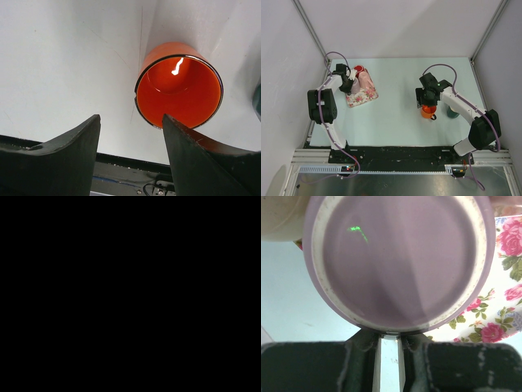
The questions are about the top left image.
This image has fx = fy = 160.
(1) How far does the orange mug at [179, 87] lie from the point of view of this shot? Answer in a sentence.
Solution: The depth is 240 mm.
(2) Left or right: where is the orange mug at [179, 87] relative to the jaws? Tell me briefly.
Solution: From what I can see, right.
